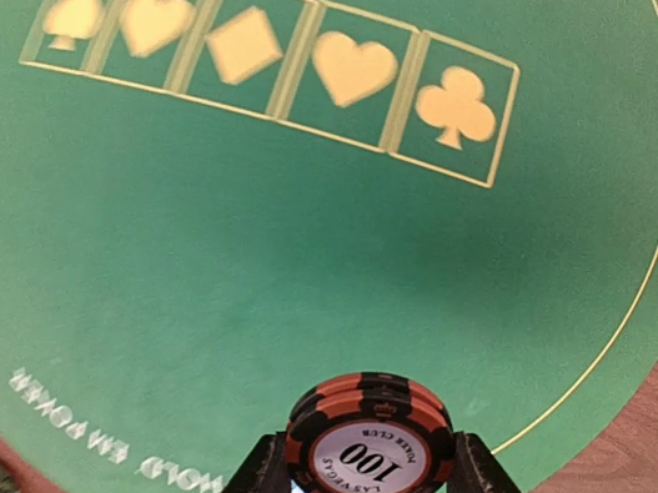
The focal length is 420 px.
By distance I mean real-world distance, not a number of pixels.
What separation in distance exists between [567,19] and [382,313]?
15.7 centimetres

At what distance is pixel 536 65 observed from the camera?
15.5 cm

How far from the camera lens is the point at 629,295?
0.163 meters

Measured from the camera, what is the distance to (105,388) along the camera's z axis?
16.9 cm

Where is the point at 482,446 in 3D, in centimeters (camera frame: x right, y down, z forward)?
(3.3, 4.4, 8.2)

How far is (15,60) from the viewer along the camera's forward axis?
15.6cm

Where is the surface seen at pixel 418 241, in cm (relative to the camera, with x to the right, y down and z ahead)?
(3.5, -0.2, 16.2)

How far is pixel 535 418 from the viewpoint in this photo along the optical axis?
0.552 feet

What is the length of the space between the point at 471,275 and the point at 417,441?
0.092 meters

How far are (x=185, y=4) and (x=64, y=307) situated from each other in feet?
0.468

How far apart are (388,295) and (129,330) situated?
110mm

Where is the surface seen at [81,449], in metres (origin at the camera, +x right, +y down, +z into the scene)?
(-0.126, 0.102, 0.172)

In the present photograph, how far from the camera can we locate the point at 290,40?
15.5 cm

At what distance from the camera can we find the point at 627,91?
0.507ft

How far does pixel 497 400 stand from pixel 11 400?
0.241 meters

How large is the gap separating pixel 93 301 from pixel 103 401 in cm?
4.7

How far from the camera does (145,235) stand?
0.163 meters

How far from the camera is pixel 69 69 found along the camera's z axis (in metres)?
0.156
